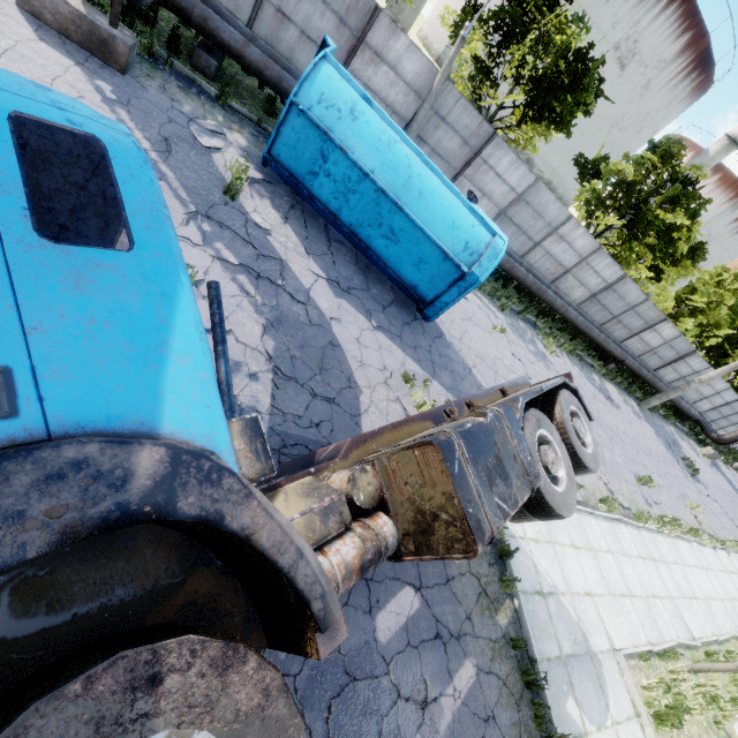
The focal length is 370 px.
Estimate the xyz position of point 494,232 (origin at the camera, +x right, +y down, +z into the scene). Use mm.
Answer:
(2993, -3269, 8828)

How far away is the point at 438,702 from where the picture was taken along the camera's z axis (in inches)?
189

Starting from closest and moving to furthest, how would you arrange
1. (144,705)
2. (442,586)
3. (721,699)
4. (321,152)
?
(144,705)
(442,586)
(321,152)
(721,699)

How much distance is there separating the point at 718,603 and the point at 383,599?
50.7ft

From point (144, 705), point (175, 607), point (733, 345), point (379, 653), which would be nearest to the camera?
point (144, 705)

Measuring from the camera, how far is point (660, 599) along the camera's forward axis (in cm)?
1037

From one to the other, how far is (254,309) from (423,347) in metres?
4.61

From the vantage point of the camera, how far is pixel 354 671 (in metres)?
4.36

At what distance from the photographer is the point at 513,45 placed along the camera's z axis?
15.5 metres

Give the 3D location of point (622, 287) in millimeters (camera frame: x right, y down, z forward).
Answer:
(14265, -4582, 20797)

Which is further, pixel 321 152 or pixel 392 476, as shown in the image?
pixel 321 152

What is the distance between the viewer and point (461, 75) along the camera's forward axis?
18.0 meters

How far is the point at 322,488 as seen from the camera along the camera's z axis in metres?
2.56

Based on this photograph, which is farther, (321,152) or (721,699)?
(721,699)

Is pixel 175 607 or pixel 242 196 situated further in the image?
pixel 242 196

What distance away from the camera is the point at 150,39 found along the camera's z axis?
9.10m

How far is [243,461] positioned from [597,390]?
795 inches

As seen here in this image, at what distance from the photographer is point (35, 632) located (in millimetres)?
1352

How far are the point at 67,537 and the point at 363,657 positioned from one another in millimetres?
4614

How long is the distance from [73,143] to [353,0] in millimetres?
13200

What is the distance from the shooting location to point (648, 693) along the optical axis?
24.9 feet

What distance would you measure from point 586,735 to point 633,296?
71.8 feet

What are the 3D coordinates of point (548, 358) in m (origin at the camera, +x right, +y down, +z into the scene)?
(7.70, -0.47, 15.84)
